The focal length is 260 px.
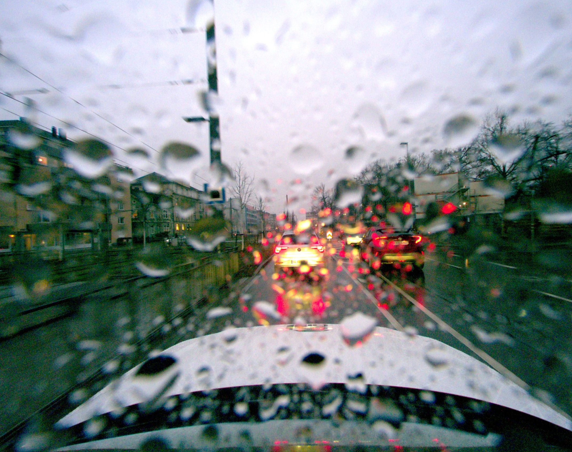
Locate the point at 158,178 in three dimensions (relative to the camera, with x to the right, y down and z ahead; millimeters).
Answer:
(-3293, -1210, 6961)

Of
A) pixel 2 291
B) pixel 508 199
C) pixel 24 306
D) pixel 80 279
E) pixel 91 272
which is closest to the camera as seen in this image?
pixel 24 306

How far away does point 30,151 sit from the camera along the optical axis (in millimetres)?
6151

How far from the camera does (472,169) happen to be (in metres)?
51.4

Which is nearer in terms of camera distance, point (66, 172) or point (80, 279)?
point (80, 279)

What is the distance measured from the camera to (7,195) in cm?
3617

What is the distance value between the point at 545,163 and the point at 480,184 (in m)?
28.5

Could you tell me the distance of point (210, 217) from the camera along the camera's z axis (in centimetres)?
4156

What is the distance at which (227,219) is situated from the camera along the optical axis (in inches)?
290

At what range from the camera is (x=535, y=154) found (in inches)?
713

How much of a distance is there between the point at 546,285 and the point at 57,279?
50.0 ft

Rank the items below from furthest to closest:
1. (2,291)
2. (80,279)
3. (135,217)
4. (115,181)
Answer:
(135,217), (115,181), (80,279), (2,291)

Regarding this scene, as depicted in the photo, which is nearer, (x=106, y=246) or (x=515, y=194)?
(x=515, y=194)

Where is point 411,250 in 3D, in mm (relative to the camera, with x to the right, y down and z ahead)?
(3955, 764, 7839)

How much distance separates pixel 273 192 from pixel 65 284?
23.2ft

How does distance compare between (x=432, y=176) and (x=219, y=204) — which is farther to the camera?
(x=432, y=176)

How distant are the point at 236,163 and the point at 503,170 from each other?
26.2 meters

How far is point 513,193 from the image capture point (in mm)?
20100

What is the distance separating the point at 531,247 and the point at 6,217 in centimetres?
5818

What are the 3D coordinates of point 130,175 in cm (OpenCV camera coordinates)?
(-3163, -1010, 5520)

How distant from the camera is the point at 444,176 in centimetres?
3736

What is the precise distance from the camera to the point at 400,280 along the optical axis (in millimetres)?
7775

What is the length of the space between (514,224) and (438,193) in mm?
19379
